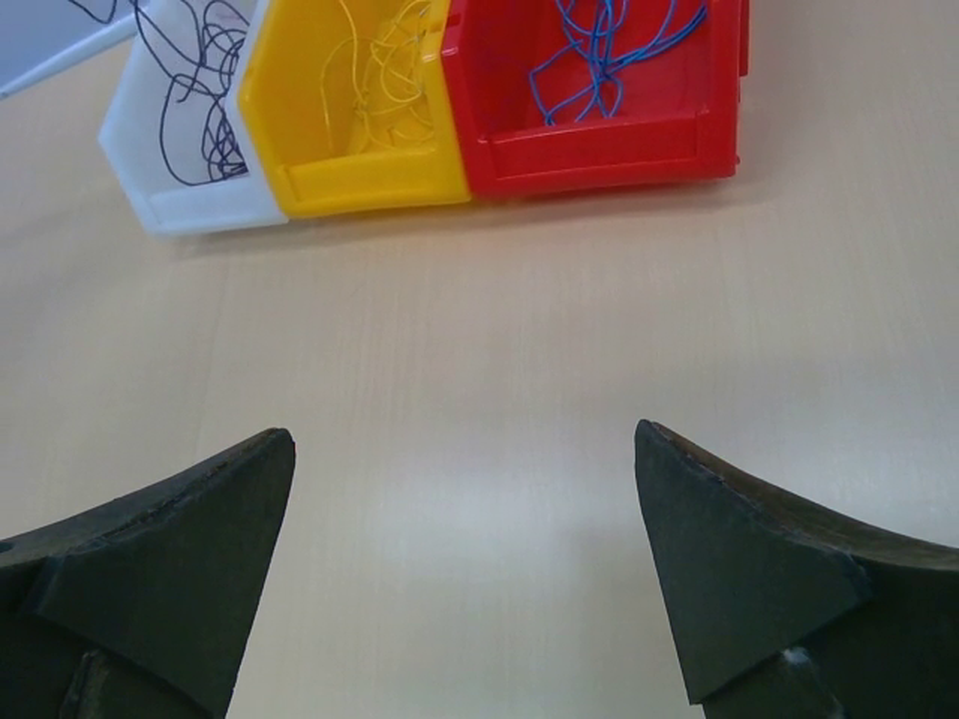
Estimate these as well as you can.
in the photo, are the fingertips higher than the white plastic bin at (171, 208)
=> no
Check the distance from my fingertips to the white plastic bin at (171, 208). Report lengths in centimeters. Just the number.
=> 29.9
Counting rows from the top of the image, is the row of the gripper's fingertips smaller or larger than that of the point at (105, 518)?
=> smaller
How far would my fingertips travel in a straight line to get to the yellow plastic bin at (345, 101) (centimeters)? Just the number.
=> 27.9
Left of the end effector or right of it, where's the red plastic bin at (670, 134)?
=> right
